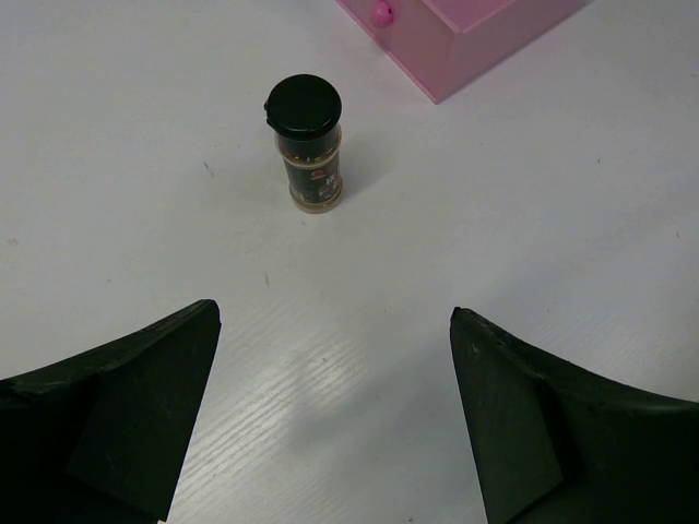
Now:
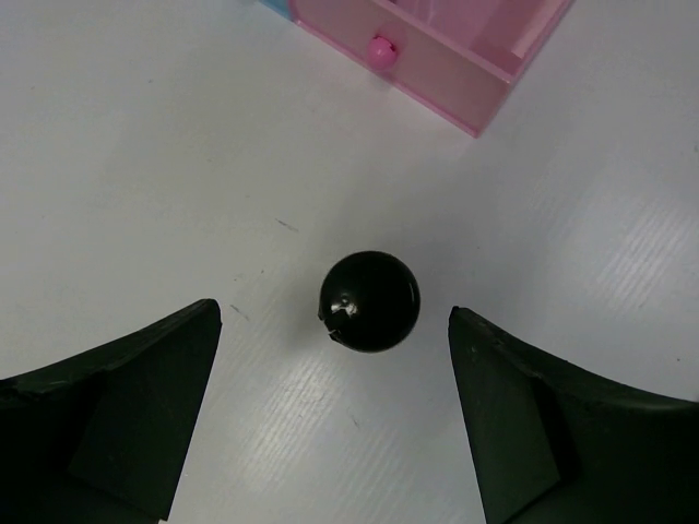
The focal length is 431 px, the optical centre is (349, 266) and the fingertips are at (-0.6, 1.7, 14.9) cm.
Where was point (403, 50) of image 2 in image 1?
[398, 18]
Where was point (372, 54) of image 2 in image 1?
[374, 13]
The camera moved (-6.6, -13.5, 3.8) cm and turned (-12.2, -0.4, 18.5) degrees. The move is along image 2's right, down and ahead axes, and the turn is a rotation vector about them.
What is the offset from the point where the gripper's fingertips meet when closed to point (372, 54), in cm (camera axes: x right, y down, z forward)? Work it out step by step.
Same point in image 1: (374, 13)
Lens distortion: small
With the camera's turn undone = (374, 13) rotated by (12.2, 0.4, -18.5) degrees = (270, -123)
Disparity in y = -123 − 54 = -177 px
Pixels from centre = -123 − 266 = -389 px
Depth = (focal length × move down − pixels from centre × move ahead) ÷ disparity = (431 × (-13.5) − (-389) × 3.8) ÷ (-177) = (-5818.5 − (-1478.2)) ÷ (-177) = -4340.3 ÷ (-177) = 24.5 cm
Right of the camera ≈ 1.4 cm
Down from the camera ≈ -12.2 cm
From the fingertips = (right, down, depth) − fingertips = (1.4, -12.2, 24.5) − (-0.6, 1.7, 14.9) = (2.0, -13.9, 9.6) cm
Would the fingertips close on that exact spot? no
